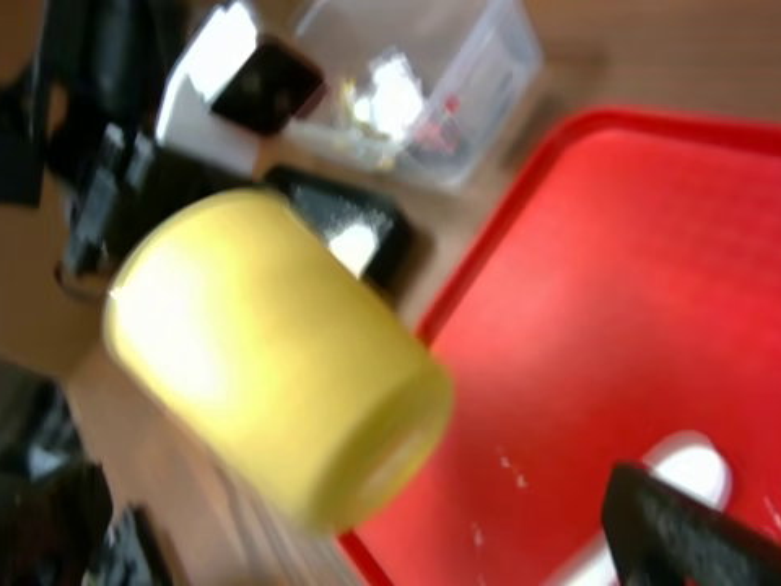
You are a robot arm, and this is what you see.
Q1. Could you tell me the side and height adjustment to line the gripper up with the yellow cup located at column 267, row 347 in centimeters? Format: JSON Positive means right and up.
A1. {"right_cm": -2.1, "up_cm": 0.5}

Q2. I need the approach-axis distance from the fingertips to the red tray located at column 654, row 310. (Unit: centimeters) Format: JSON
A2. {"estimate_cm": 23.5}

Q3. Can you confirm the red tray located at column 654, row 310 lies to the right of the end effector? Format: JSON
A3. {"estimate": true}

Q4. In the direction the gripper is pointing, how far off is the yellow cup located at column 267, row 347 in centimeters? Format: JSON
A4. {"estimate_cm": 4.1}

